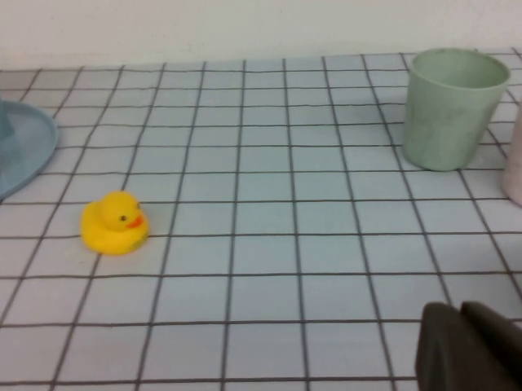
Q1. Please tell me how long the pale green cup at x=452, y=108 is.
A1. 0.099 metres

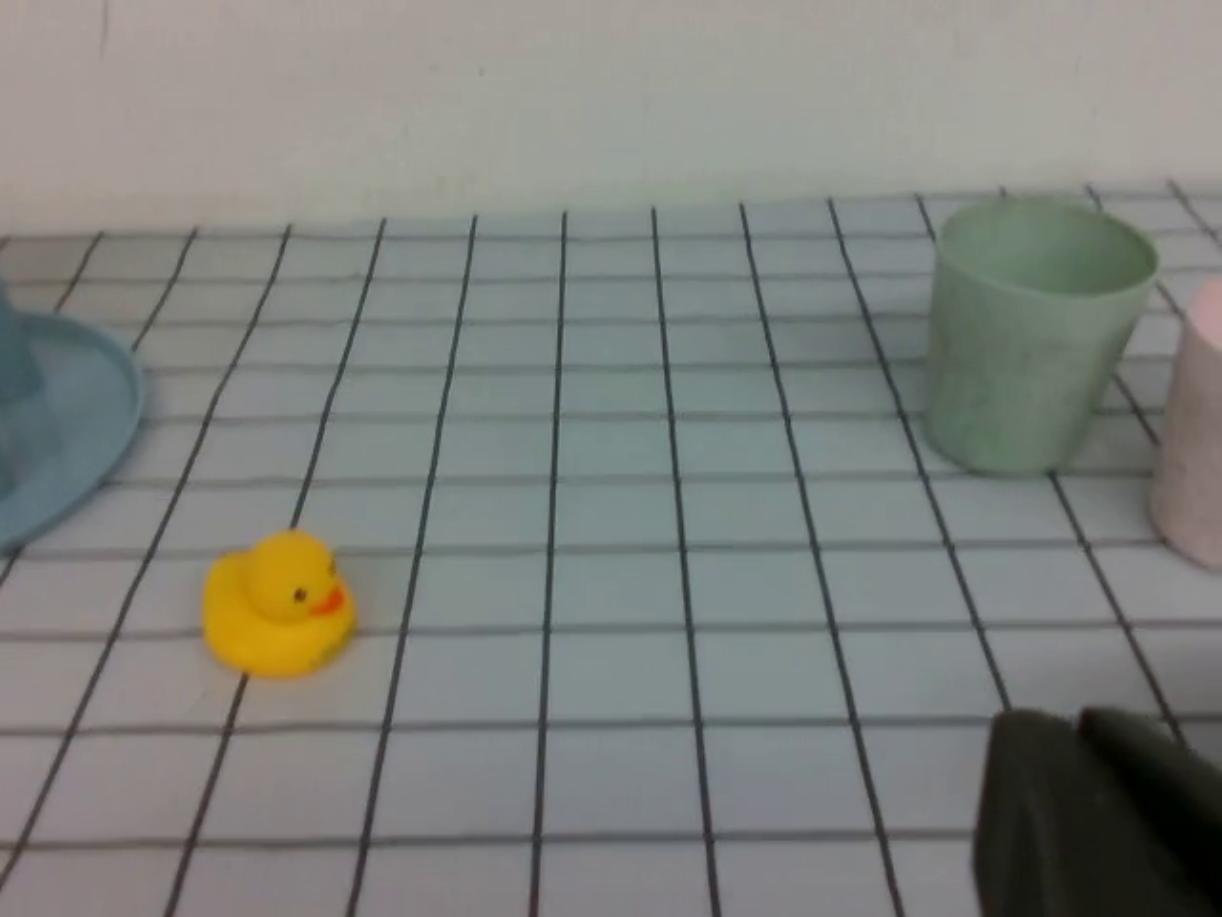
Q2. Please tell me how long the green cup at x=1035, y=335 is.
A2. 0.102 metres

